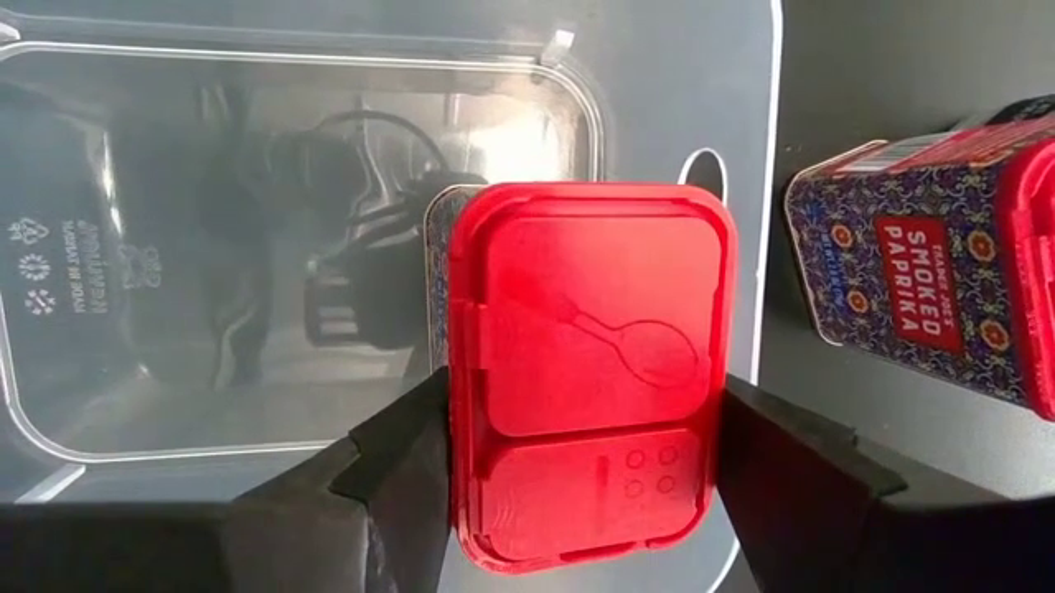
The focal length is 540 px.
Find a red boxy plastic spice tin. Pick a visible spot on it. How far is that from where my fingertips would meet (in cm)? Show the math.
Where the fingertips would meet: at (581, 390), depth ≈ 10.9 cm
Red boxy plastic spice tin: at (595, 262), depth ≈ 8.2 cm
Forward = object depth − fingertip depth = 8.2 − 10.9 = -2.7 cm
Right of the fingertips ≈ 0.0 cm
Down from the fingertips ≈ -2.4 cm
Straight-line distance = √(forward² + right² + down²) = √((-2.7)² + 0.0² + (-2.4)²) = 3.6 cm
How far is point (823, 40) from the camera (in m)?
0.18
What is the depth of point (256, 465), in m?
0.17
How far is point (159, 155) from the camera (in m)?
0.15
